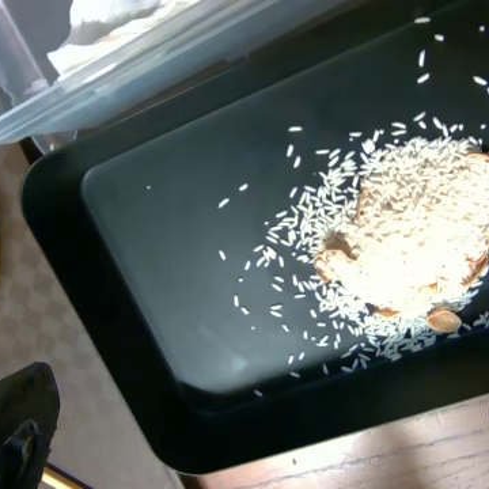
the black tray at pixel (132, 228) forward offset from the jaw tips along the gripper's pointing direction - 16 cm
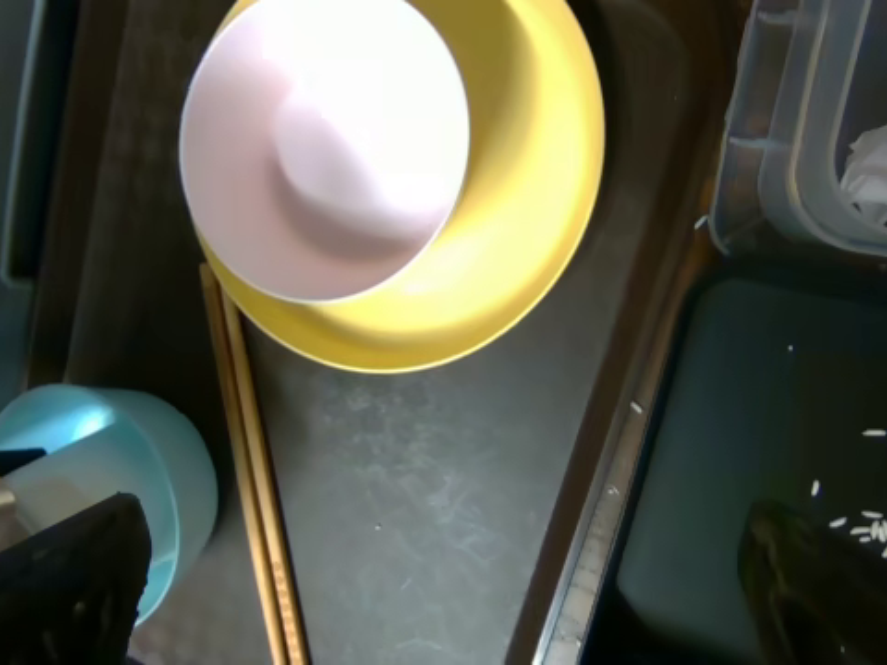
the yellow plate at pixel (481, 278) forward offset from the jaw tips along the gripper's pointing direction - 17 cm
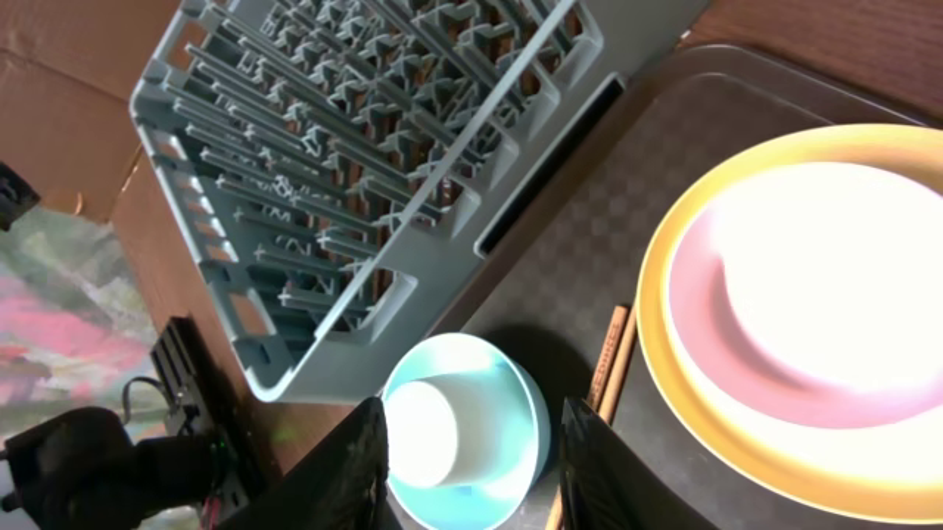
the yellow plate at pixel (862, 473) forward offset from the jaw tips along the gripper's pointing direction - 9 cm
